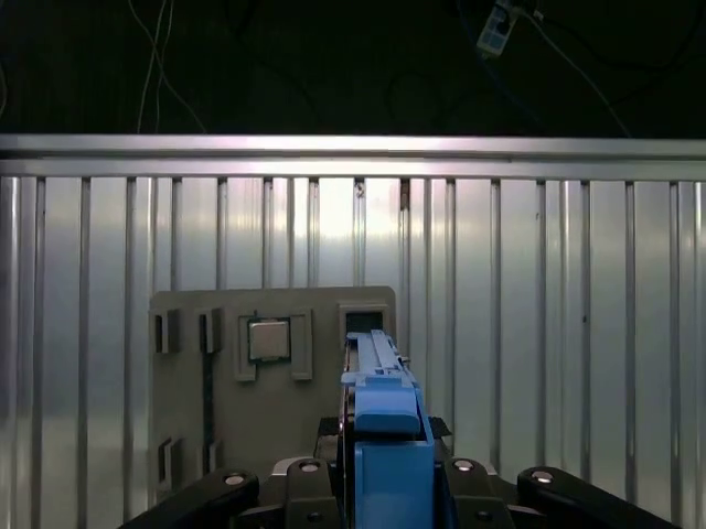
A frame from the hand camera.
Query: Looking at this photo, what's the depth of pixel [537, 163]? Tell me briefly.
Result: Looks like 38.4cm.
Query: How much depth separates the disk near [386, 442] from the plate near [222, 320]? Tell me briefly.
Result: Around 24.6cm, I think.
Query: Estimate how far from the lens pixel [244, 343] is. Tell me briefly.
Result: Roughly 36.3cm from the viewpoint.
